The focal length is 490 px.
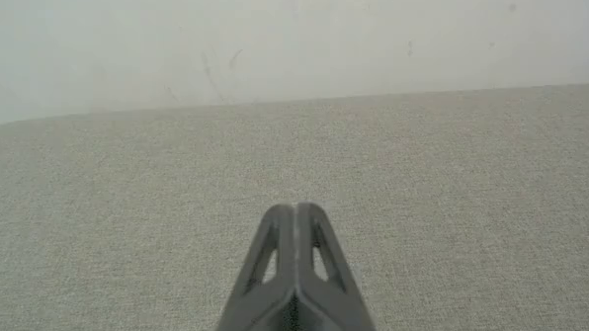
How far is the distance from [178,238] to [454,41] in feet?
1.473

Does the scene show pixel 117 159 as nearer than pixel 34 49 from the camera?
Yes

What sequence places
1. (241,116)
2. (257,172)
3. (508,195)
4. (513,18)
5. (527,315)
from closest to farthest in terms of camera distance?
(527,315) < (508,195) < (257,172) < (241,116) < (513,18)

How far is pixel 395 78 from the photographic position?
25.12 inches

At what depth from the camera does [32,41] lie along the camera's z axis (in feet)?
1.959

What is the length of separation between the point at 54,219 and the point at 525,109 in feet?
1.280

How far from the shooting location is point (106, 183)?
0.381 meters

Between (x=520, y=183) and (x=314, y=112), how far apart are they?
19.6 centimetres

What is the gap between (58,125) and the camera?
483mm

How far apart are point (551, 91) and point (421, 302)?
0.297m

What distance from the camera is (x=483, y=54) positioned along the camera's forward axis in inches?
24.33

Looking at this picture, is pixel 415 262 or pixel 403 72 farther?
pixel 403 72

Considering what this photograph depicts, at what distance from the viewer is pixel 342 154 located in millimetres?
382

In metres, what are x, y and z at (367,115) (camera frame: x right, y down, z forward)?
(0.066, -0.045, 0.436)

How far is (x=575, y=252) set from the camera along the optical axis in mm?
276

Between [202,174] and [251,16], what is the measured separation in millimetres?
278

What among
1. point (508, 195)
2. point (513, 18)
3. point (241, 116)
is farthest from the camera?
point (513, 18)

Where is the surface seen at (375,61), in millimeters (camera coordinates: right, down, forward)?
(104, -134, 623)

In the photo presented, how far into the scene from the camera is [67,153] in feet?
1.416

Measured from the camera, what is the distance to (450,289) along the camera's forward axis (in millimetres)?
265

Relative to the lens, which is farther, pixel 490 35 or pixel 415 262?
pixel 490 35

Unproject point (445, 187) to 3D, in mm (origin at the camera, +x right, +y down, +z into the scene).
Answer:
(104, 15, 333)

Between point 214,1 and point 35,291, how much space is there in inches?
15.37
